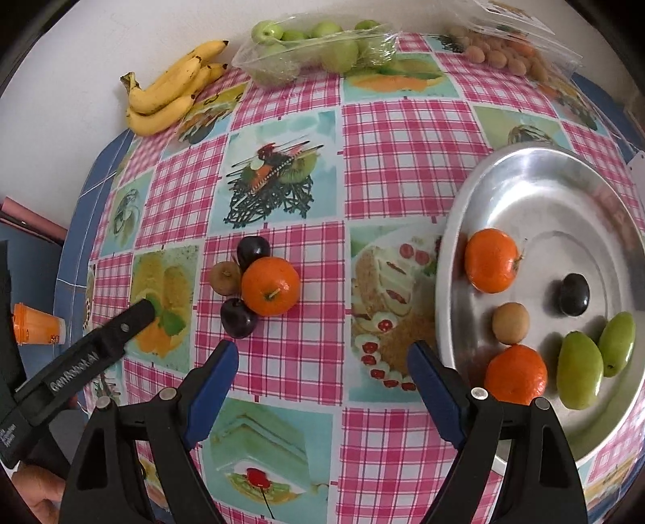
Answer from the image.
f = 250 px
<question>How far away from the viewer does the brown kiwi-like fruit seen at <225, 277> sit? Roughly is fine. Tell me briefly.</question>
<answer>About 16 cm from the camera.</answer>
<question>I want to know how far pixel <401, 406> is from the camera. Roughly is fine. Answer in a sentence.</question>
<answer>Pixel <401, 406> sits about 13 cm away.</answer>
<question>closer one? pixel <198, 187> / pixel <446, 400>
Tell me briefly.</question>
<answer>Pixel <446, 400>.</answer>
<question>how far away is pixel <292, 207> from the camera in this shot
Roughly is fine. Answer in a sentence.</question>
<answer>That's 18 cm.</answer>
